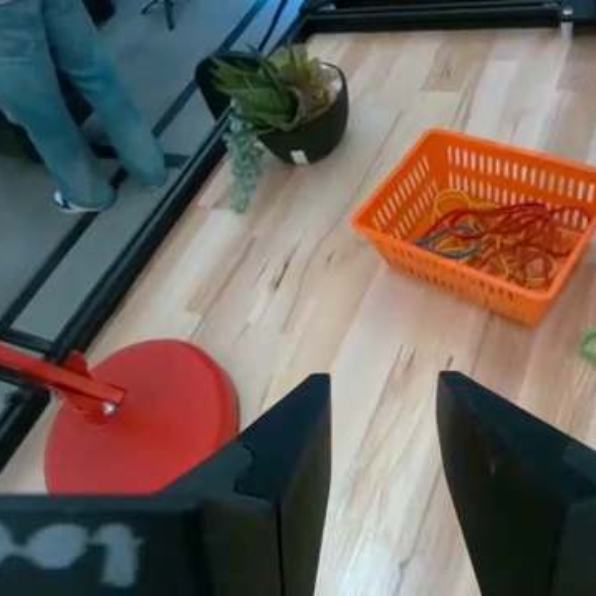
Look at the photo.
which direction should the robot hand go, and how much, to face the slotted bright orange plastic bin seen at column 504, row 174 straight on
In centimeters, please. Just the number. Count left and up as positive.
-11, 1
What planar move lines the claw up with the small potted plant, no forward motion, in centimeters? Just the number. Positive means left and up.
6, 7
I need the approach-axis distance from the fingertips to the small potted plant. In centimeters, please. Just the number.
40
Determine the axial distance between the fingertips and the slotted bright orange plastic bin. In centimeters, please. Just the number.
32
